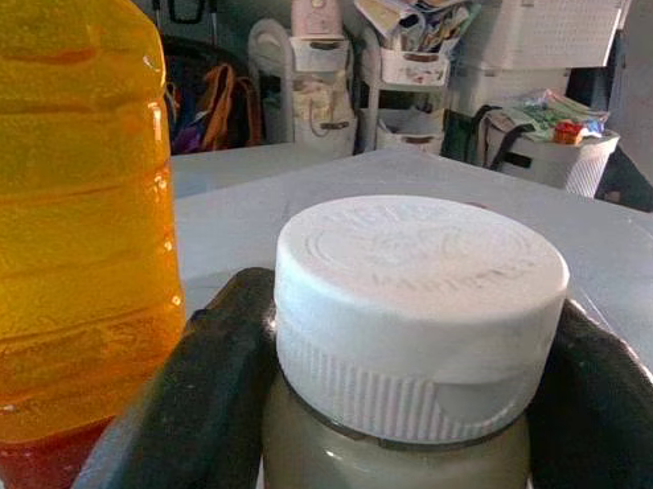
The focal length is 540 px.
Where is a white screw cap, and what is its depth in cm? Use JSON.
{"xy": [421, 304], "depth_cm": 5.7}
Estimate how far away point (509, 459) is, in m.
0.070
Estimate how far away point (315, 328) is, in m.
0.061
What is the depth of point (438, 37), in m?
1.348
